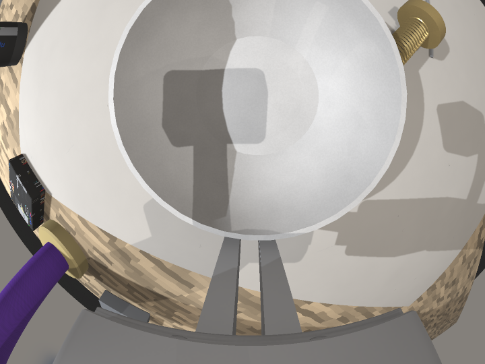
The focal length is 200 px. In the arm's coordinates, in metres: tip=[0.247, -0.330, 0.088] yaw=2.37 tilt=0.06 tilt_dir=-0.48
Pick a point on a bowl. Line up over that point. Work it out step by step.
Bowl: pixel (257, 110)
Spot straight below the gripper: (250, 210)
Gap right in the picture ≈ 0.004 m
Gap up in the picture ≈ 0.062 m
Picture right, in the arm's axes = (cos(yaw), sin(yaw)) = (cos(2.37), sin(2.37)) = (-0.717, 0.697)
Picture up, in the arm's axes = (-sin(yaw), cos(yaw)) = (-0.697, -0.717)
Move = gap right × picture right + gap up × picture up = 0.004 × (-0.717, 0.697) + 0.062 × (-0.697, -0.717) = (-0.046, -0.042) m
Goal = tip + move = (0.247, -0.330) + (-0.046, -0.042) = (0.201, -0.372) m
Distance to move = √((-0.046)² + (-0.042)²) = 0.062 m
Lined up before moving (within 0.02 m)? 0.062 ≥ 0.02, so no
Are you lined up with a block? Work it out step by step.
Block: pixel (122, 307)
Spot straight below the gripper: (250, 210)
Gap right in the picture ≈ -0.177 m
Gap up in the picture ≈ -0.172 m
Picture right, in the arm's axes = (cos(yaw), sin(yaw)) = (cos(2.37), sin(2.37)) = (-0.717, 0.697)
Picture up, in the arm's axes = (-sin(yaw), cos(yaw)) = (-0.697, -0.717)
Move = gap right × picture right + gap up × picture up = -0.177 × (-0.717, 0.697) + (-0.172) × (-0.697, -0.717) = (0.247, 0.000) m
Goal = tip + move = (0.247, -0.330) + (0.247, 0.000) = (0.494, -0.330) m
Distance to move = √(0.247² + 0.000²) = 0.247 m
Lined up (within 0.02 m)? 0.247 ≥ 0.02, so no
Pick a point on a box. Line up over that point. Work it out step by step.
Box: pixel (27, 191)
Spot straight below the gripper: (250, 210)
Gap right in the picture ≈ -0.242 m
Gap up in the picture ≈ 0.013 m
Picture right, in the arm's axes = (cos(yaw), sin(yaw)) = (cos(2.37), sin(2.37)) = (-0.717, 0.697)
Picture up, in the arm's axes = (-sin(yaw), cos(yaw)) = (-0.697, -0.717)
Move = gap right × picture right + gap up × picture up = -0.242 × (-0.717, 0.697) + 0.013 × (-0.697, -0.717) = (0.164, -0.178) m
Goal = tip + move = (0.247, -0.330) + (0.164, -0.178) = (0.411, -0.508) m
Distance to move = √(0.164² + (-0.178)²) = 0.242 m
Lined up before moving (within 0.02 m)? 0.242 ≥ 0.02, so no
